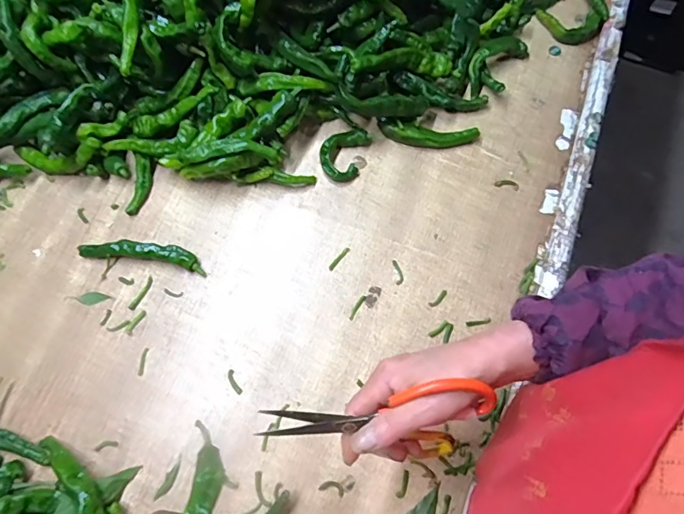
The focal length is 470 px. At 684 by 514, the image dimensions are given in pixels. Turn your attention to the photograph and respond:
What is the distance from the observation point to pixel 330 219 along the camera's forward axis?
0.58 meters

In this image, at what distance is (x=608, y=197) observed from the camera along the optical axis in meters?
1.44

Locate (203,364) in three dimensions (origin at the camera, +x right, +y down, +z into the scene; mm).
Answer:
(-155, 119, 528)

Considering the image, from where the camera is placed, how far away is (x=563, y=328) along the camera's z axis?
333 mm

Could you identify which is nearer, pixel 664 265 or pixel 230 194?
pixel 664 265

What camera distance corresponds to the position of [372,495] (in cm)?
47.8

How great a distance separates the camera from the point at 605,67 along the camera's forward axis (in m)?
0.62

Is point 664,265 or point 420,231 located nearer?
point 664,265

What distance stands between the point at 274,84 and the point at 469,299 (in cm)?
34.1

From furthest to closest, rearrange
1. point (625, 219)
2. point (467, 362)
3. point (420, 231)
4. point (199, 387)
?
point (625, 219) → point (420, 231) → point (199, 387) → point (467, 362)

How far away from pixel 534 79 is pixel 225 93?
16.25 inches

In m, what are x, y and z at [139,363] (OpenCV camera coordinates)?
(-0.227, 0.119, 0.529)

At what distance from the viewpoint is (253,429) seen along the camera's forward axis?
500mm

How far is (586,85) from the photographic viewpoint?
2.072 feet

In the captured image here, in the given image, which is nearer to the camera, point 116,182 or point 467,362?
point 467,362

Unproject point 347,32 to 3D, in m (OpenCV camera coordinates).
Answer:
(0.007, -0.288, 0.607)

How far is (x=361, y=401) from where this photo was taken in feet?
1.21

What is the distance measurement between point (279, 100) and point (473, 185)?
259 mm

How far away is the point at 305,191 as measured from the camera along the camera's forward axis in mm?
595

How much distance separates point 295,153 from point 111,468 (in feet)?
1.36

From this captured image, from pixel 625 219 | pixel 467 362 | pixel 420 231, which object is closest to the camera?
pixel 467 362

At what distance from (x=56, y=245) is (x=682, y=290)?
0.64 m

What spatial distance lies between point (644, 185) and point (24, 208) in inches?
63.53
